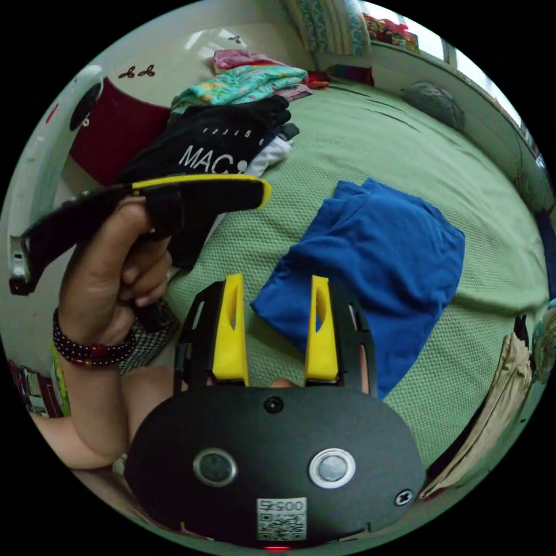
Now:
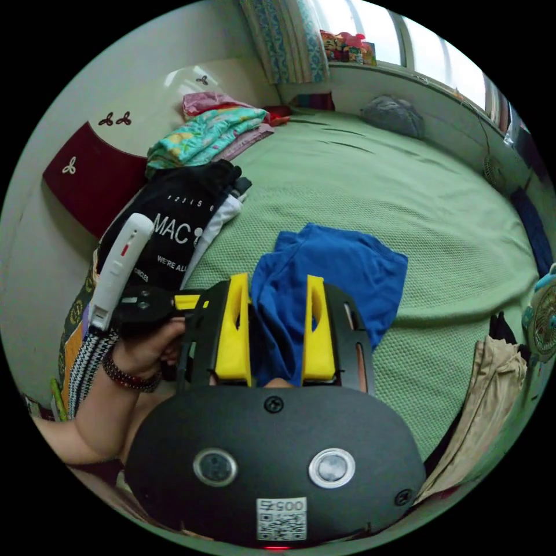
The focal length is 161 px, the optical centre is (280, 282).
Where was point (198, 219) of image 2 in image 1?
[244, 151]
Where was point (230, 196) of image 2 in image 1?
[278, 138]
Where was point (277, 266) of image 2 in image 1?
[342, 215]
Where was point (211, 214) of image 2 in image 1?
[259, 148]
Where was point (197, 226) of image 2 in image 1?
[241, 158]
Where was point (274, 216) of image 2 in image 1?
[328, 165]
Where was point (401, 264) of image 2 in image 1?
[461, 240]
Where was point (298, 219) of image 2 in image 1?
[356, 172]
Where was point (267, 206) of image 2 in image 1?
[319, 155]
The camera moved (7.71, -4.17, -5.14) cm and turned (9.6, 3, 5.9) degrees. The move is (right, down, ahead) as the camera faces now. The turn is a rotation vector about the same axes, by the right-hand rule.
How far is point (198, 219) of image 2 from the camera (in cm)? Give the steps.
In image 1: (244, 151)
Lens distortion: too large to triangulate
Depth by eye ≈ 29.6 cm
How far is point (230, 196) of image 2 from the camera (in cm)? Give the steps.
In image 1: (278, 138)
Lens distortion: too large to triangulate
Depth by eye ≈ 37.1 cm
